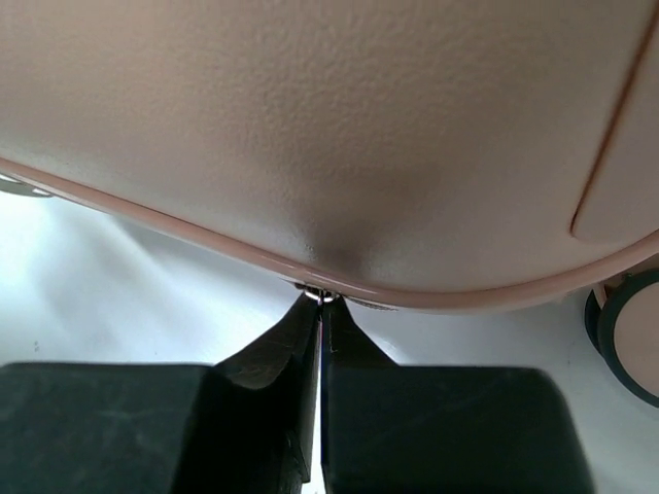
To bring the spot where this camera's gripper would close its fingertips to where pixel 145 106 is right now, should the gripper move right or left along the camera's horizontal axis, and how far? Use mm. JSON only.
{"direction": "left", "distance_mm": 30}

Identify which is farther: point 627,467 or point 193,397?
point 627,467

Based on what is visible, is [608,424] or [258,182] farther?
[608,424]

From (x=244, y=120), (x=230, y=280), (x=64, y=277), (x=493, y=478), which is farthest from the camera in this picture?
(x=64, y=277)

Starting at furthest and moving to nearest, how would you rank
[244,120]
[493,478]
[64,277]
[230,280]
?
1. [64,277]
2. [230,280]
3. [244,120]
4. [493,478]

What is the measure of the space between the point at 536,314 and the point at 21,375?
214 millimetres

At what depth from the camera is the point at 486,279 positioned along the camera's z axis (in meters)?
0.09

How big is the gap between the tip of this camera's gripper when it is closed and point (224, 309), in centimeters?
14.2

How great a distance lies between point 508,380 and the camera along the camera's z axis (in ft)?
0.11

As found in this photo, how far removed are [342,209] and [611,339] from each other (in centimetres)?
13.4

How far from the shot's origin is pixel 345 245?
93 millimetres

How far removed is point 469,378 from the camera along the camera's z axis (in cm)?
3.3

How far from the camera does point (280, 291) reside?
259 mm

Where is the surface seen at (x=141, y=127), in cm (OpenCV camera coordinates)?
(-4.0, -2.4, 8.2)

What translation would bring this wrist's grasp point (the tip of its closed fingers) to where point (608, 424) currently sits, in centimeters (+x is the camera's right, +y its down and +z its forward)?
(12.9, 6.3, 3.3)

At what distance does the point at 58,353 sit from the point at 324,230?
0.33 m

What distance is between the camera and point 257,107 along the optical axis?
0.07 meters

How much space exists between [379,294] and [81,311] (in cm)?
30.4

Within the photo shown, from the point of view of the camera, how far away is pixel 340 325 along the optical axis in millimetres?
103

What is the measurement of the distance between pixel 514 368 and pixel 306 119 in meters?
0.05

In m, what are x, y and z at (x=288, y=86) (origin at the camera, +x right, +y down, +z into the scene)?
(-0.007, -0.024, 0.060)

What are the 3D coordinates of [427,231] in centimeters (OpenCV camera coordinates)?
(1.7, -0.3, 7.9)

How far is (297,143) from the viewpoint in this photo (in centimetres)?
6.9

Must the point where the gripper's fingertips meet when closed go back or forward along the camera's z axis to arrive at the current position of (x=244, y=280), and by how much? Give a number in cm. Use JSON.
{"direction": "forward", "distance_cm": 12.1}

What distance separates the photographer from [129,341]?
29.2 cm

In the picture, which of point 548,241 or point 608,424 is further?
point 608,424
